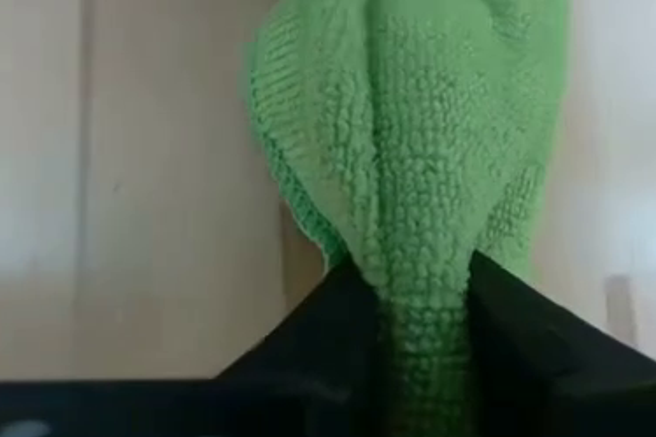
- What is the distance between the camera and the lime green towel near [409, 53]?
- Approximately 10.3 centimeters.
